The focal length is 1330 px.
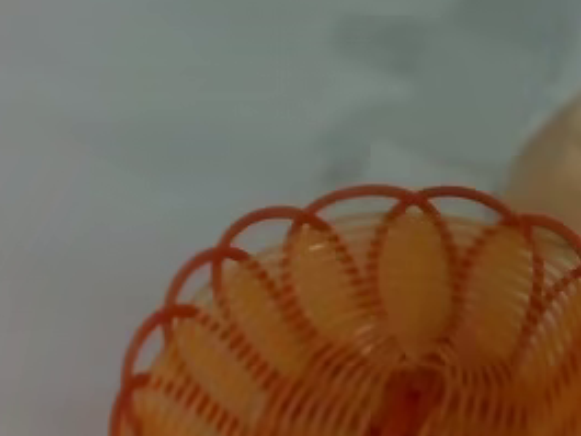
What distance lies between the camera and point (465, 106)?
1.805 ft

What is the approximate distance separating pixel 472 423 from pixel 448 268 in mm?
55

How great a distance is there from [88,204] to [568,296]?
17.9cm

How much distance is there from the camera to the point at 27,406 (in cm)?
39.3

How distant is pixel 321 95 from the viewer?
0.553 m

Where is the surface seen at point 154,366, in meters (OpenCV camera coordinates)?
(-0.035, 0.038, 0.349)

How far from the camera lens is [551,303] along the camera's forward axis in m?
0.393

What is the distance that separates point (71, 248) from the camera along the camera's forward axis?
1.501ft

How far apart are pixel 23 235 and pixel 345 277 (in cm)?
12.2

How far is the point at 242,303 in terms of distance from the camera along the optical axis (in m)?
0.383

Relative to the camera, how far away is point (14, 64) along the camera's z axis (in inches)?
22.25

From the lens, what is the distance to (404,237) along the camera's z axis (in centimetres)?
41.1

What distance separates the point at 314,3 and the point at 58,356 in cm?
27.1

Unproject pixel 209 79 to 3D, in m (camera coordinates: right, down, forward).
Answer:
(-0.034, -0.058, 0.561)

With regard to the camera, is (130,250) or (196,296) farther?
(130,250)

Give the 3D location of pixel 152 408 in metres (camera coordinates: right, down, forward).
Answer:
(-0.034, 0.048, 0.342)

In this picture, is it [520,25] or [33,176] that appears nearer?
[33,176]

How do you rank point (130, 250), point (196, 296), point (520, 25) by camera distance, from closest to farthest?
point (196, 296)
point (130, 250)
point (520, 25)

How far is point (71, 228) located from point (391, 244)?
120mm

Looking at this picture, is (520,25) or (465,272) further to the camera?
(520,25)

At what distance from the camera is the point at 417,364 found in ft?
1.282

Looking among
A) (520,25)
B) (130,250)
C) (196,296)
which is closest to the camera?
(196,296)

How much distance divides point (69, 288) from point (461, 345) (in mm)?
130
